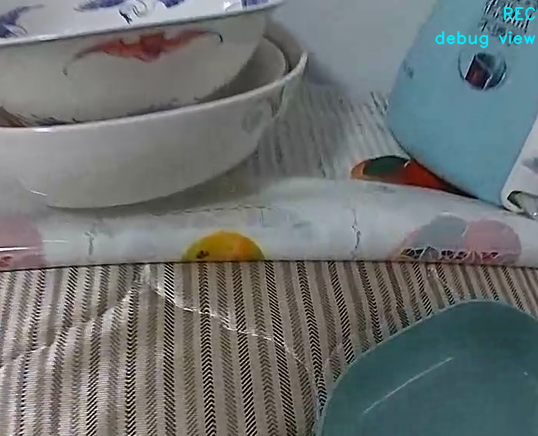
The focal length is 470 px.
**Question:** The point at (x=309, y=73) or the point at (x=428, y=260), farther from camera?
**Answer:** The point at (x=309, y=73) sits farther back.

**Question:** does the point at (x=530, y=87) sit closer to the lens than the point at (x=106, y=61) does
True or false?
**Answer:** false

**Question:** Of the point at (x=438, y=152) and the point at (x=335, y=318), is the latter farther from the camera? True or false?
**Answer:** false

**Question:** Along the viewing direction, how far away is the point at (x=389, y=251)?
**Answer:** Maybe 224 millimeters.

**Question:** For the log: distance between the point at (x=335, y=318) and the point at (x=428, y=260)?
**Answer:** About 64 millimeters, straight-line.

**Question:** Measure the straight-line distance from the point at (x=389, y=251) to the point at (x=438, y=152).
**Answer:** 96 millimeters

